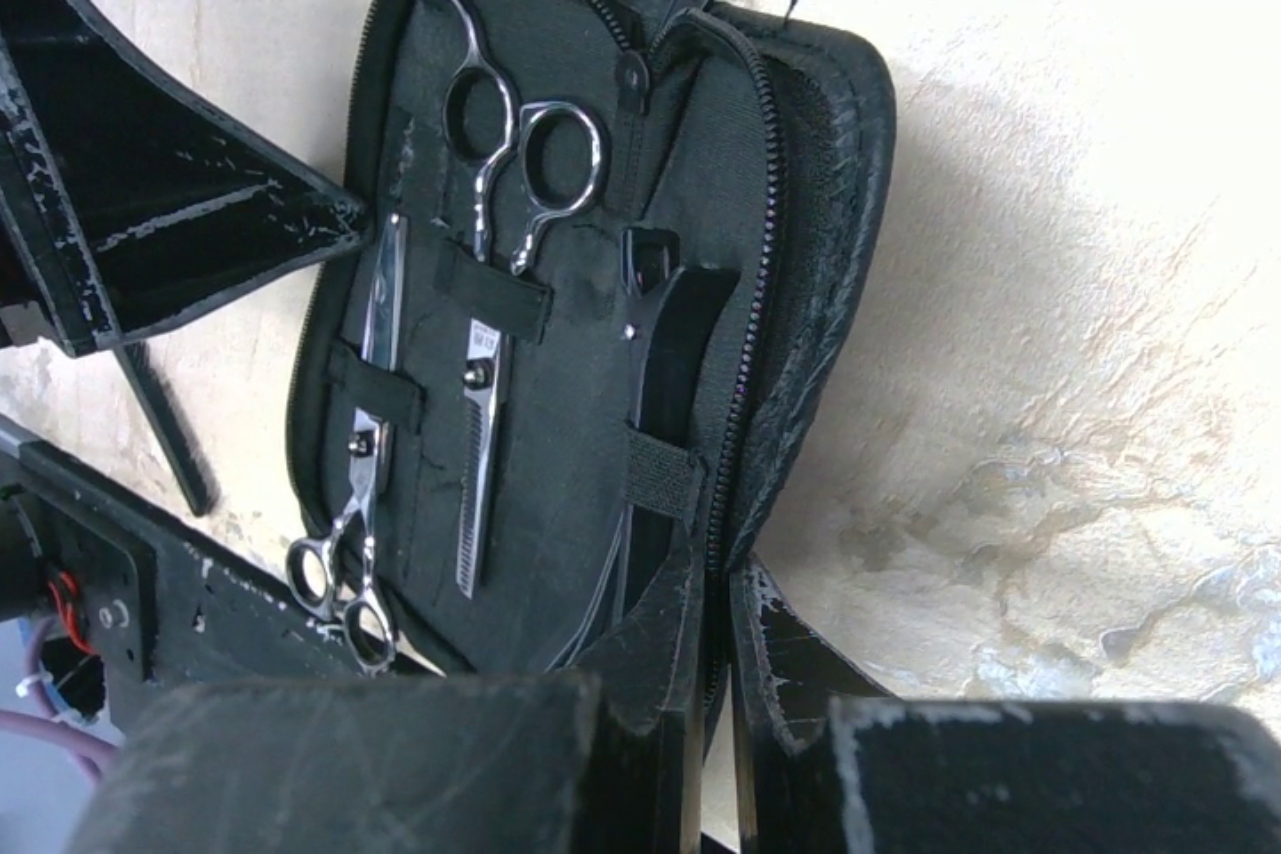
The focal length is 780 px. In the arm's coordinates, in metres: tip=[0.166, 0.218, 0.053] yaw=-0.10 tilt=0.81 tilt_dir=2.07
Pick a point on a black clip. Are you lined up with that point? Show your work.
Black clip: at (653, 365)
Spot straight below the gripper: (816, 521)
Gap right in the picture: about -0.018 m
Gap up in the picture: about 0.039 m
Picture right, in the arm's axes = (cos(yaw), sin(yaw)) = (cos(-0.10), sin(-0.10)) = (0.995, -0.100)
Picture up, in the arm's axes = (-sin(yaw), cos(yaw)) = (0.100, 0.995)
Move = gap right * picture right + gap up * picture up = -0.018 * (0.995, -0.100) + 0.039 * (0.100, 0.995) = (-0.014, 0.041) m
New position = tip + move = (0.166, 0.218) + (-0.014, 0.041) = (0.152, 0.259) m
Length of the move = sqrt((-0.014)^2 + 0.041^2) = 0.043 m
Lined up (within 0.02 m)? 0.043 >= 0.02, so no
